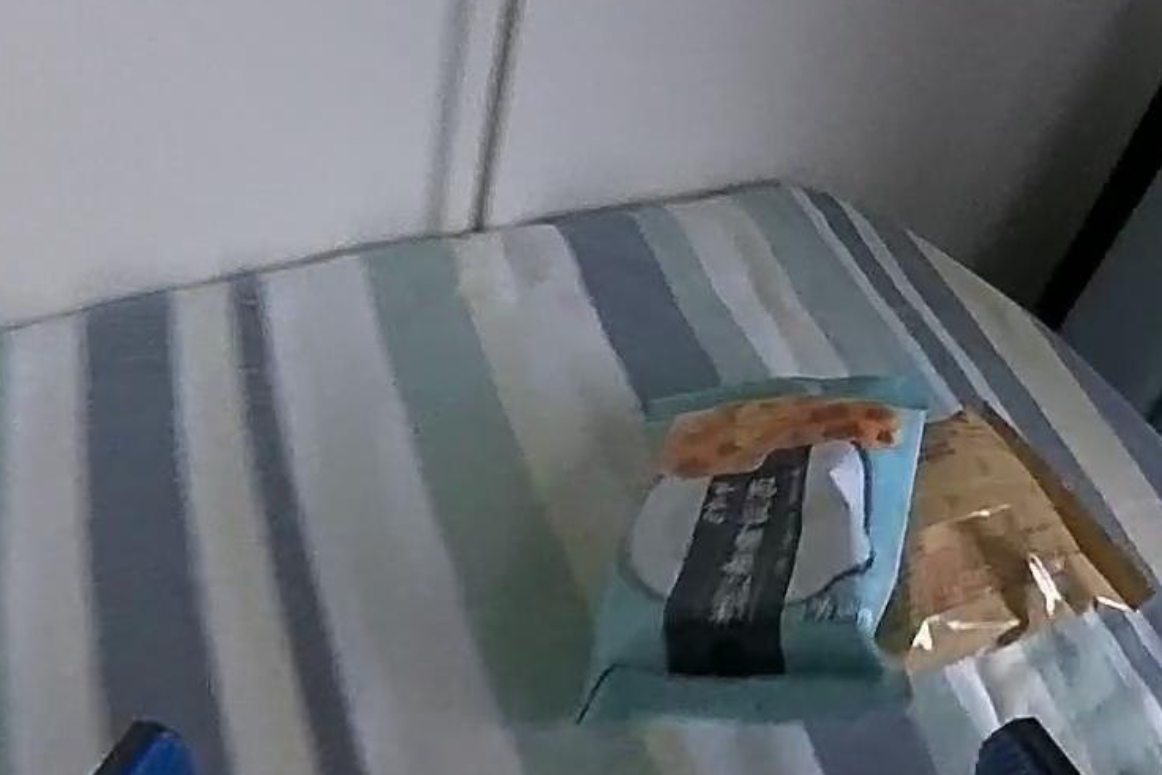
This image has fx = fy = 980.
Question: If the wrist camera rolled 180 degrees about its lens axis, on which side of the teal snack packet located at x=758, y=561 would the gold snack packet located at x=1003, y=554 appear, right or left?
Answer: Left.

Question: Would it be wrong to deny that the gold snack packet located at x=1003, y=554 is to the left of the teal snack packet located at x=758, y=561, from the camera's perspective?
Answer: No.

